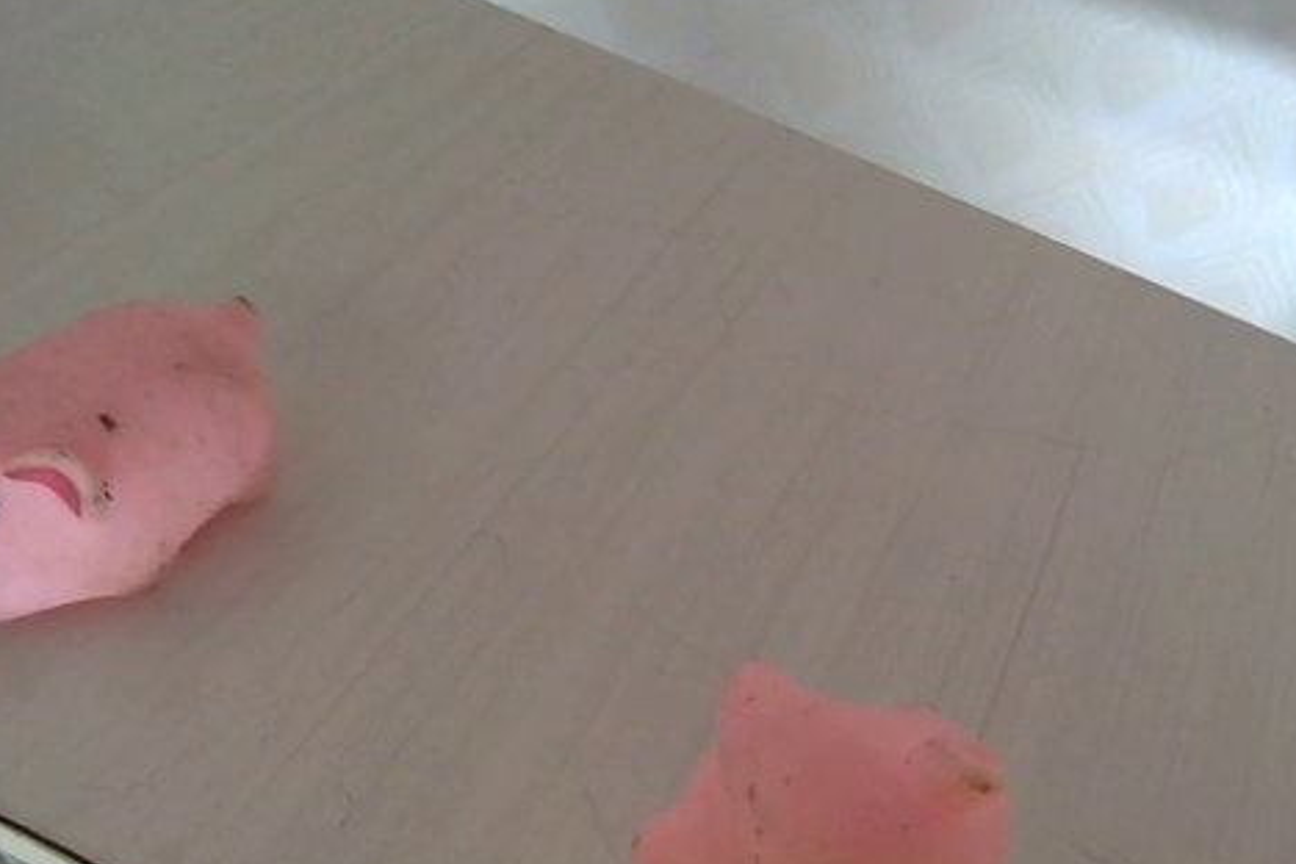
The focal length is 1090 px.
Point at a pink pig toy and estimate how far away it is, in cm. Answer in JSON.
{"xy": [84, 450], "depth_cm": 12.7}
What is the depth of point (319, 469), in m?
0.162
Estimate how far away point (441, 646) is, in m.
0.149
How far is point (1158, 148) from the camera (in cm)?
34.7
